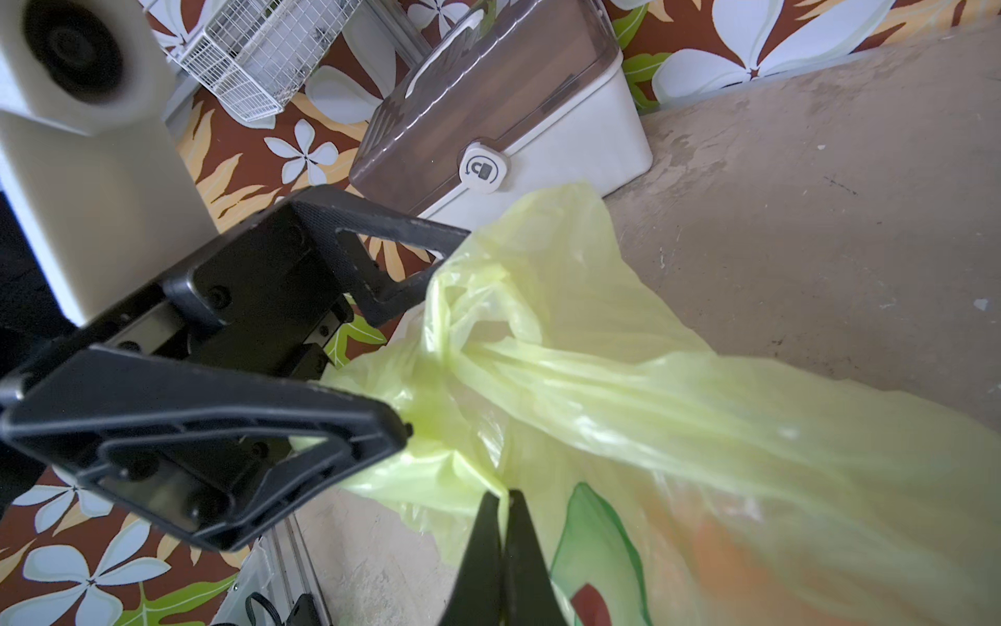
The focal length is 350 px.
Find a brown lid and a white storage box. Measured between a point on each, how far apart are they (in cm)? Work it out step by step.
Brown lid: pixel (509, 66), depth ~ 32.8 cm
White storage box: pixel (512, 116), depth ~ 35.9 cm
Offset in the image plane ~ 2.7 cm
Depth offset = 35.9 - 32.8 = 3.1 cm
Distance = sqrt(offset in the image plane**2 + depth offset**2) = sqrt(2.7**2 + 3.1**2) = 4.1 cm
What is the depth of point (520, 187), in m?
0.422
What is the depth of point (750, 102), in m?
0.377
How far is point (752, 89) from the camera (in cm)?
38.4
